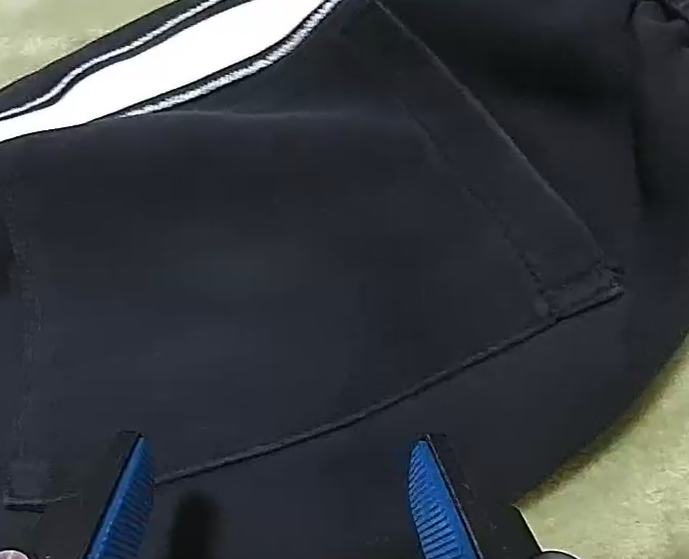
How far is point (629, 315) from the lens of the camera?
14.7cm

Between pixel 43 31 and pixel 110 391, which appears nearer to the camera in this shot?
pixel 110 391

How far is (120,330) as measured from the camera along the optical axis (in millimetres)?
163

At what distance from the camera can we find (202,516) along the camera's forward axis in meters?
0.133

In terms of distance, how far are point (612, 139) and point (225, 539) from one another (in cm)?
15.7

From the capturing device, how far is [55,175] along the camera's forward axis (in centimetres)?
17.3

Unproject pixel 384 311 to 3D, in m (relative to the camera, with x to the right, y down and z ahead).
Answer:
(0.010, 0.008, 0.157)

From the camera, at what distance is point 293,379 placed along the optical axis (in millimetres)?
150

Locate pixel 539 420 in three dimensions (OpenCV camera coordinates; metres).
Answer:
(0.046, 0.032, 0.137)

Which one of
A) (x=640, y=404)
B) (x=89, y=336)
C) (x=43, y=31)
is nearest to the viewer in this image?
(x=640, y=404)

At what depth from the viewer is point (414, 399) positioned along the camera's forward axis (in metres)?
0.144

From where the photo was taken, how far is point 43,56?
328 millimetres

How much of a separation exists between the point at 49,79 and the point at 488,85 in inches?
7.59

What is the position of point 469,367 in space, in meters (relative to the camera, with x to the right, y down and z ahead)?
(0.030, 0.021, 0.146)

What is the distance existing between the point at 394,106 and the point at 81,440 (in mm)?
137

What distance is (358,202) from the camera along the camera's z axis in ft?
0.569

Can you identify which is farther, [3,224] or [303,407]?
[3,224]

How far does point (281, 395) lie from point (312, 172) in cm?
6.6

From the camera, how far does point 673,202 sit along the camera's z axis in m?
0.157

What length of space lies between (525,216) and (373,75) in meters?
0.071

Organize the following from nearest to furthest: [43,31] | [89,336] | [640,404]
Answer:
[640,404]
[89,336]
[43,31]

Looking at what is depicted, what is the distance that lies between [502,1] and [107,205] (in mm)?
139

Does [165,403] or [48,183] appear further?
[48,183]
